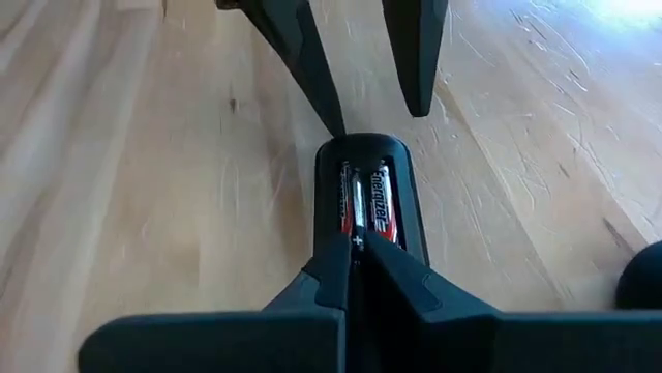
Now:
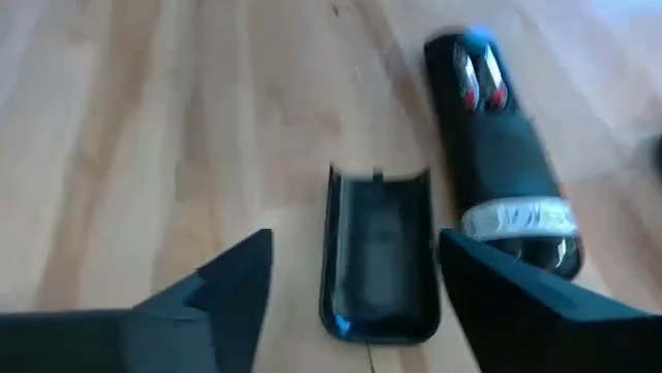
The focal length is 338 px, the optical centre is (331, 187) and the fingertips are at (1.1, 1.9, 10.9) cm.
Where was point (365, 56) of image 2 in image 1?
[252, 169]
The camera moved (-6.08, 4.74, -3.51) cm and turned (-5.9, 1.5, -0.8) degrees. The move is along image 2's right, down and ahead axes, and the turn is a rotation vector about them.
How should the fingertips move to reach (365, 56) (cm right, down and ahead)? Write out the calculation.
Same point in image 1: (252, 169)
Lens distortion: small
Without the rotation = (252, 169) rotated by (5.9, -1.5, 0.8) degrees = (242, 132)
Shift in x = 242 - 365 = -123 px
Pixels from centre = 242 - 331 = -89 px
Depth = (focal length * move right - pixels from centre * move ahead) / shift = (338 * (-6.08) - (-89) * (-3.51)) / (-123) = (-2055.04 - 312.39) / (-123) = -2367.43 / (-123) = 19.2 cm
Right of the camera = (x - centre x) * depth / focal length = (365 - 331) * 19.2 / 338 = 1.9 cm
Down from the camera = (y - centre y) * depth / focal length = (56 - 187) * 19.2 / 338 = -7.4 cm
From the fingertips = (right, down, depth) - fingertips = (1.9, -7.4, 19.2) - (1.1, 1.9, 10.9) = (0.8, -9.3, 8.3) cm
Between the fingers? no
